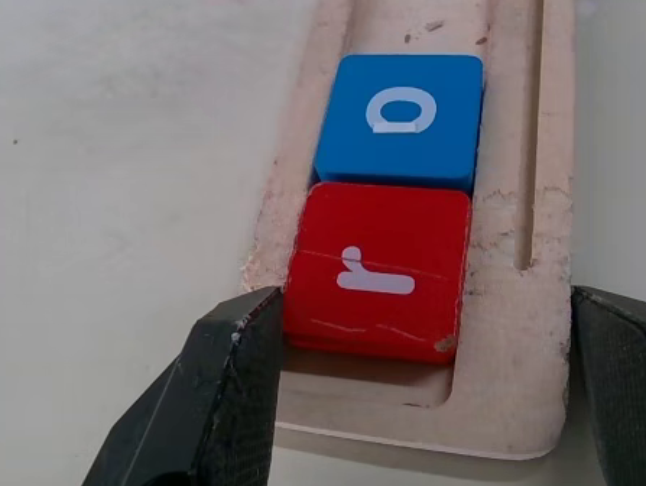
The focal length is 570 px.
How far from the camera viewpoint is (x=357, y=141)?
0.114 metres

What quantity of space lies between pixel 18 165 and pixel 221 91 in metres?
0.055

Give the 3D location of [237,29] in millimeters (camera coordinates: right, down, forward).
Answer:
(-23, -58, 160)

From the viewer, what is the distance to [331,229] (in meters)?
0.106

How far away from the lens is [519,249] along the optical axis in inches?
4.00

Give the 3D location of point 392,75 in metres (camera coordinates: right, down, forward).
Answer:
(0.015, -0.035, 0.122)

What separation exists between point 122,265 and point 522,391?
0.290 feet

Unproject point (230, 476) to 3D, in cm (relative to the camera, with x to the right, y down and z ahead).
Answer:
(-1.1, 2.8, 6.8)

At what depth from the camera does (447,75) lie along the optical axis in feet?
0.392

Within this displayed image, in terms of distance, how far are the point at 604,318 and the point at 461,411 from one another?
2.7cm

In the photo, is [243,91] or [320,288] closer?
[320,288]

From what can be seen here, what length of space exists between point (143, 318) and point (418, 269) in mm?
59

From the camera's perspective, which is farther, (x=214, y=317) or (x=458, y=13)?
(x=458, y=13)

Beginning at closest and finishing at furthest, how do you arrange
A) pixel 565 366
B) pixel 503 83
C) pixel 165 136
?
pixel 565 366, pixel 503 83, pixel 165 136

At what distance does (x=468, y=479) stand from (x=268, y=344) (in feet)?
0.128

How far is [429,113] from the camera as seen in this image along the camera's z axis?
114mm

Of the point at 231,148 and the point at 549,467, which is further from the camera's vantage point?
the point at 231,148

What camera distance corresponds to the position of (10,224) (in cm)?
14.2

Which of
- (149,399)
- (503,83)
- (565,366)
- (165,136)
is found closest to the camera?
(149,399)

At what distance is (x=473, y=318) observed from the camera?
98 millimetres

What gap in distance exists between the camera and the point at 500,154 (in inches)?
4.50

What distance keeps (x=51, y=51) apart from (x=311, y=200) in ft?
0.346

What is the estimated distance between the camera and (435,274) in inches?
3.86
